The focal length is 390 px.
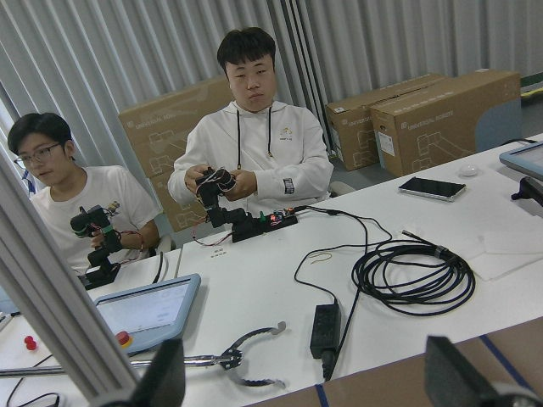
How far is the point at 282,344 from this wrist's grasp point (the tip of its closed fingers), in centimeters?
60.9

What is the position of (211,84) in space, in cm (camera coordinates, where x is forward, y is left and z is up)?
(271.7, 42.4, 82.1)

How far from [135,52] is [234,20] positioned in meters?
0.779

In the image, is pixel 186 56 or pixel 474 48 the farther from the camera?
pixel 474 48

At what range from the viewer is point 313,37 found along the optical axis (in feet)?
10.147

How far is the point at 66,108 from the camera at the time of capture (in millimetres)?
3055

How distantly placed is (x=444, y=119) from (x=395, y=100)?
386 millimetres

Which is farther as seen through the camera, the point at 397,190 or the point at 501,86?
the point at 501,86

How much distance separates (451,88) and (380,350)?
2.483 meters

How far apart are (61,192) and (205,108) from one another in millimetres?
1519

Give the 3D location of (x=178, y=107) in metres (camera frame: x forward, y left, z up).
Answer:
(2.722, 0.653, 0.664)

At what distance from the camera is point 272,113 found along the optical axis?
1.488m

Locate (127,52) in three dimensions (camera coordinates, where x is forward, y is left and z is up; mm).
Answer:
(2948, 1089, 1133)

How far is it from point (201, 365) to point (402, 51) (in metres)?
3.174

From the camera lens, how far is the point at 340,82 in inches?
129.08

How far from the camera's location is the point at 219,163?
1479 mm

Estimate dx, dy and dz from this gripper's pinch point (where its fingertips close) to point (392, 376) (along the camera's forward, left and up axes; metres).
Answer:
(0.366, -0.147, -0.173)

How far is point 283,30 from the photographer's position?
3.013 m

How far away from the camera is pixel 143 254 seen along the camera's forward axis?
1362 millimetres

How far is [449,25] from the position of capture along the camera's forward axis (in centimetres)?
317.7

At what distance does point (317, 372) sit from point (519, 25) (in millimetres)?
3659

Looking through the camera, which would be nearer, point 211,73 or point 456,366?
point 456,366

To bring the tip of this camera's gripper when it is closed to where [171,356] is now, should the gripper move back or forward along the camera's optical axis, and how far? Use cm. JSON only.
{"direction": "back", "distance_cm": 3.0}

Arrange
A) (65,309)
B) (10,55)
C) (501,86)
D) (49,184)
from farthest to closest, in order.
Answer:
1. (10,55)
2. (501,86)
3. (49,184)
4. (65,309)

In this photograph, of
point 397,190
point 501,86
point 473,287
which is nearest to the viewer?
point 473,287

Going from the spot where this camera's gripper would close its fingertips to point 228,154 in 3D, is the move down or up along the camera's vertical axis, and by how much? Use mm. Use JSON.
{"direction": "up", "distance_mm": 238}

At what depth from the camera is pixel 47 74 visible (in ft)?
9.667
